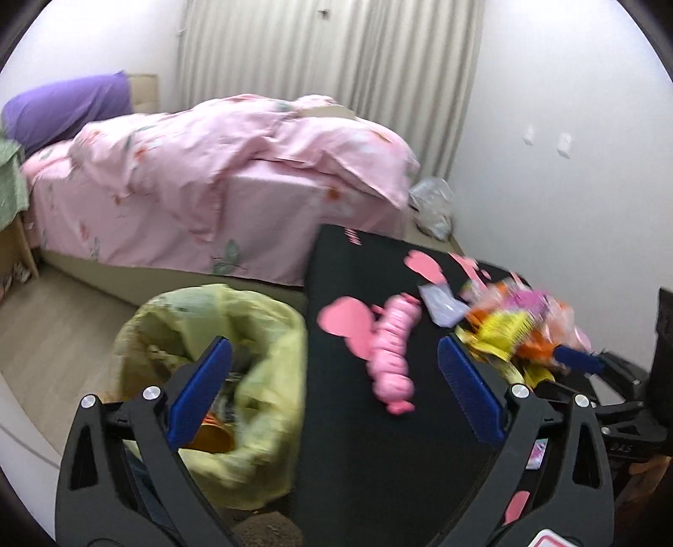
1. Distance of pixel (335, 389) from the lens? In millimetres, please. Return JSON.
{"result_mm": 210}
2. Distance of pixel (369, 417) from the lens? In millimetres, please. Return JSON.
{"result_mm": 192}
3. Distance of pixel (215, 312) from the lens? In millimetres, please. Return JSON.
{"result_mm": 274}
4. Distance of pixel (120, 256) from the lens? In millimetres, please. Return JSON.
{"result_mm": 629}
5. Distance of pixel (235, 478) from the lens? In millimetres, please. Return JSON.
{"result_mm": 142}
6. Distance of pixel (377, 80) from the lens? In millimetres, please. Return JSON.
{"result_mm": 1700}
